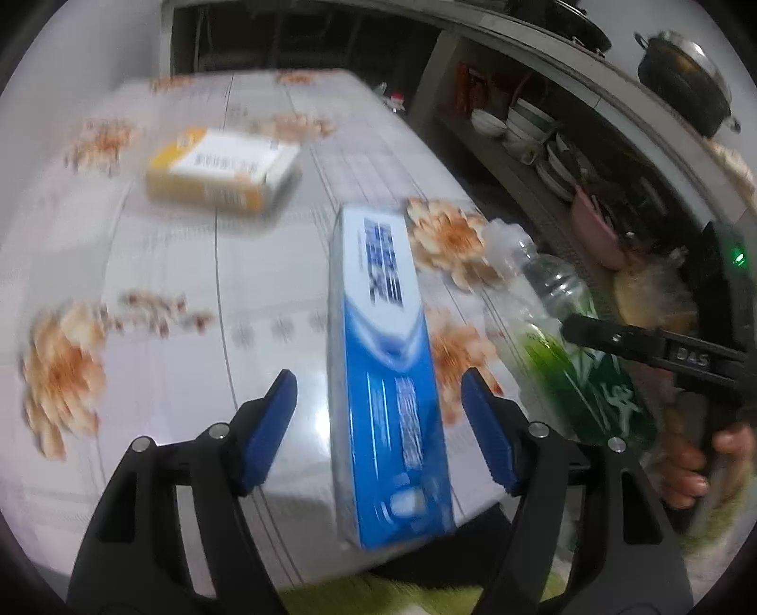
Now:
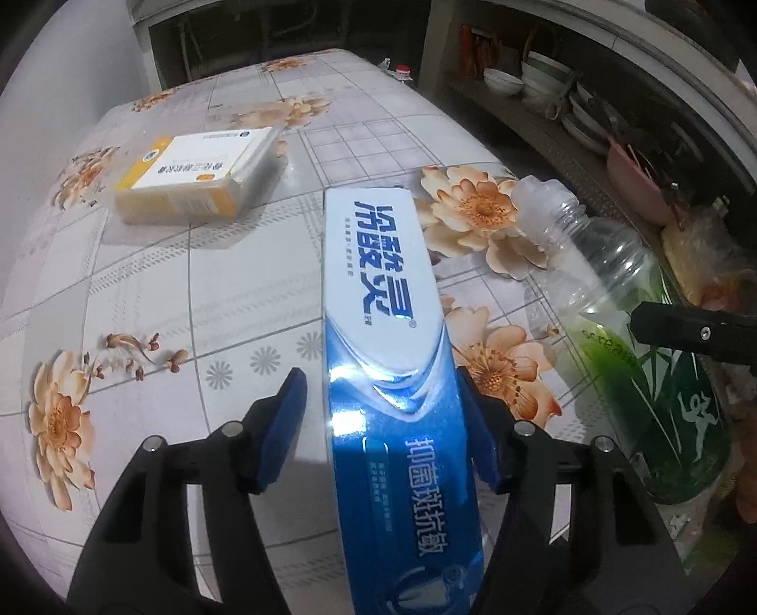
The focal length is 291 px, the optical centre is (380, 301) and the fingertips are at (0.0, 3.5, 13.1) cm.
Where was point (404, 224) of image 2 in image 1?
[399, 241]
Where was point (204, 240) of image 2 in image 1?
[229, 227]
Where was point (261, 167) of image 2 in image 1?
[287, 177]
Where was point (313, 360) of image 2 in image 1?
[321, 333]
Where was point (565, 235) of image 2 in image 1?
[518, 266]
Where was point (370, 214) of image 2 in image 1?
[375, 231]
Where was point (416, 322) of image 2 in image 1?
[404, 310]
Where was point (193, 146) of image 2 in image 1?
[228, 146]
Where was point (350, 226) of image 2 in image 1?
[361, 238]
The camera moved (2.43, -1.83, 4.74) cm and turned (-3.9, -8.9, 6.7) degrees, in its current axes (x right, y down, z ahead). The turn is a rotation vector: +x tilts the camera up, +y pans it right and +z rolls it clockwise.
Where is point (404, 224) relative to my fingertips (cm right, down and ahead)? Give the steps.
In image 1: (399, 241)
Lens distortion: small
Without the rotation = (399, 241) rotated by (3.9, 8.9, -6.7) degrees = (437, 214)
Shift in x = 437 - 404 = 33 px
Pixels from centre = 437 - 380 = 57 px
Depth = (focal length * move right - pixels from centre * move ahead) / shift = (291 * 2.43 - 57 * 4.74) / 33 = (707.13 - 270.18) / 33 = 436.95 / 33 = 13.2 cm
Right of the camera = (x - centre x) * depth / focal length = (404 - 380) * 13.2 / 291 = 1.1 cm
Down from the camera = (y - centre y) * depth / focal length = (224 - 301) * 13.2 / 291 = -3.5 cm
Offset = (right, down, depth) - fingertips = (1.1, -3.5, 13.2) - (0.0, 3.5, 13.1) = (1.1, -7.0, 0.1) cm
Is that point where the fingertips would close? no
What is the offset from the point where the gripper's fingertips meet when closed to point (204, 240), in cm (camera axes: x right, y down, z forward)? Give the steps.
In image 1: (229, 227)
Lens distortion: too large to triangulate
Depth by eye ≈ 16.2 cm
Right of the camera ≈ -11.5 cm
Down from the camera ≈ -4.0 cm
Offset = (right, down, depth) - fingertips = (-11.5, -4.0, 16.2) - (0.0, 3.5, 13.1) = (-11.5, -7.5, 3.1) cm
Is that point where the fingertips would close? no
